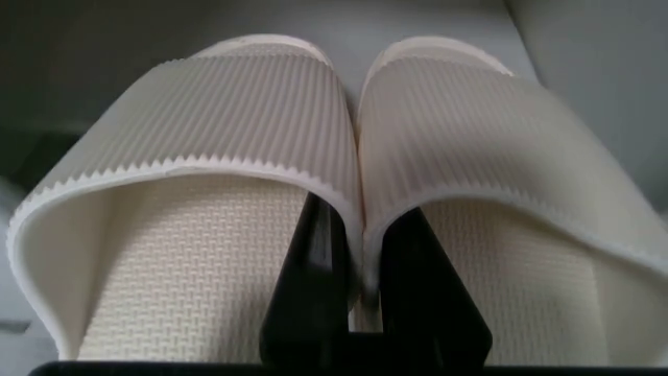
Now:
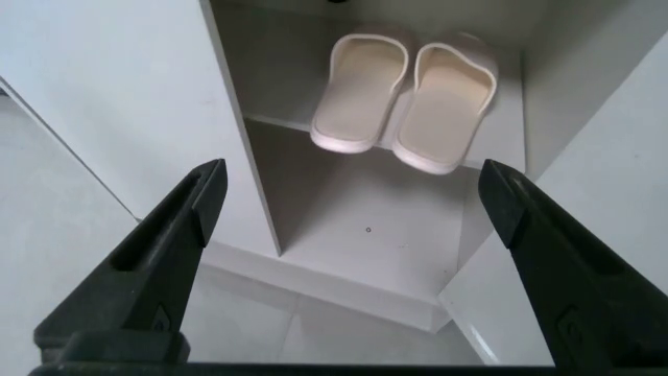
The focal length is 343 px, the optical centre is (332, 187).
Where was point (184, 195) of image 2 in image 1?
on the gripper
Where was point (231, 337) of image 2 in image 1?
out of view
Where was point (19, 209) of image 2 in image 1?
out of view
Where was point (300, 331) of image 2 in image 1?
out of view
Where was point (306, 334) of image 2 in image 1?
out of view
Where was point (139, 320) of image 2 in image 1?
on the gripper
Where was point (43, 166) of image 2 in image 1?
out of view
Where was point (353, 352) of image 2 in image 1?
out of view
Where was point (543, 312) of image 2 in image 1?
on the gripper
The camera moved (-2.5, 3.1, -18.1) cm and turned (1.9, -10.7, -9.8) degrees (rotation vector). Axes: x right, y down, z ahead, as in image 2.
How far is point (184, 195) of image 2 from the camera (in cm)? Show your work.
In image 1: it moves with the camera, so can't triangulate
Depth by eye: about 10.1 cm
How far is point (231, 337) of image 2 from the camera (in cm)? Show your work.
In image 1: out of view, so can't triangulate
Depth by eye: about 57.5 cm
